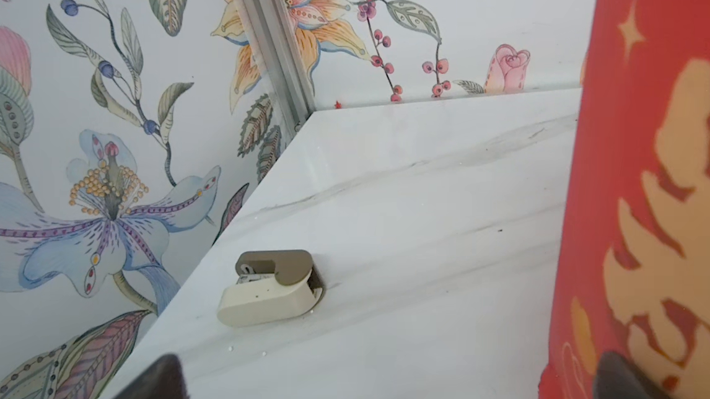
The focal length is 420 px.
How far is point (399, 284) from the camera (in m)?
0.276
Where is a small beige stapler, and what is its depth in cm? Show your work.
Position in the image: (279, 289)
Edge pixels: (223, 293), (319, 276)
Span in pixels = sqrt((319 - 223)^2 + (293 - 276)^2) = 97 px
True span: about 6.4 cm
Depth = focal length * true span / span in pixels = 420 * 6.4 / 97 = 27.7 cm
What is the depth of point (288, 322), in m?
0.271
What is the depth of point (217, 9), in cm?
46.4
